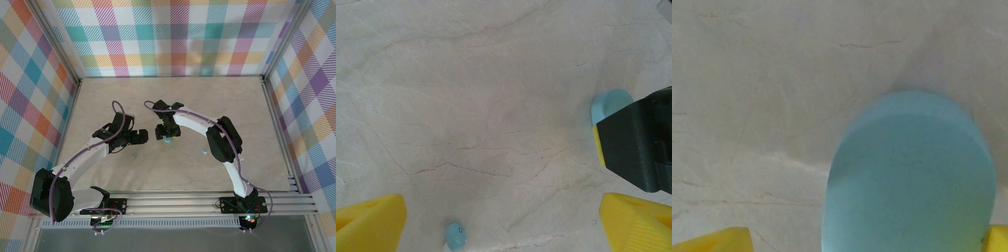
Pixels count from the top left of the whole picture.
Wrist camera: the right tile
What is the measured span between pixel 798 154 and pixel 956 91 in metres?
0.052

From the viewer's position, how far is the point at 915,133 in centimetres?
8.1

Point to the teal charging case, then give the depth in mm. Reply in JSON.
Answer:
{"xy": [908, 204], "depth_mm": 84}

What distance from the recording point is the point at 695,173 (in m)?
0.128

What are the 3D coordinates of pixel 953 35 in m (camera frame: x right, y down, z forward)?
(0.030, -0.024, 0.093)

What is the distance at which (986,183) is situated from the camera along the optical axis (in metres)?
0.083

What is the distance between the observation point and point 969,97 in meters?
0.098

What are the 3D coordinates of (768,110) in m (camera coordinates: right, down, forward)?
(-0.022, -0.005, 0.112)

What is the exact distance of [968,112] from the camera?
10.0 centimetres

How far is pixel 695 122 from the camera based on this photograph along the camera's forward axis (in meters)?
0.120

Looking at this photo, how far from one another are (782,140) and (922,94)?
0.153 ft

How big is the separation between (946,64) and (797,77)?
0.140 feet

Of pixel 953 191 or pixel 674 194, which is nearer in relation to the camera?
pixel 953 191

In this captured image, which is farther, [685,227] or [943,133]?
[685,227]

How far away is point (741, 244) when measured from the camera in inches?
3.48

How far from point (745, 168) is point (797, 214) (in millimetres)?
24

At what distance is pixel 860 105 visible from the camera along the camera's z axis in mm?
106
